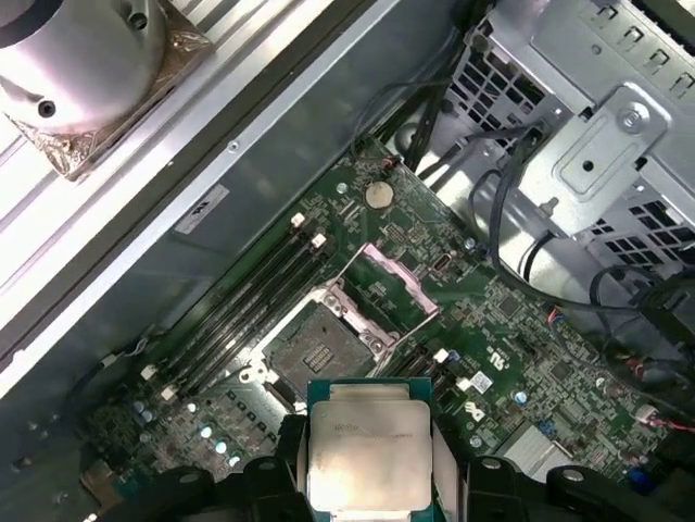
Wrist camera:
The green motherboard seen at (x=510, y=327) appears at a camera distance of 12.1 inches.
distance from the green motherboard seen at (x=510, y=327) to pixel (x=491, y=333) is roughly 0.6 inches
The z-distance from the camera to pixel (x=106, y=388) is 11.8 inches.
Pixel (x=491, y=333) has a depth from the camera of 12.1 inches.
In this image, the depth of pixel (x=182, y=308) is roughly 12.2 inches.
Pixel (x=540, y=236) lies at roughly 12.8 inches from the camera.
The camera sees pixel (x=63, y=211) at a depth of 13.4 inches.
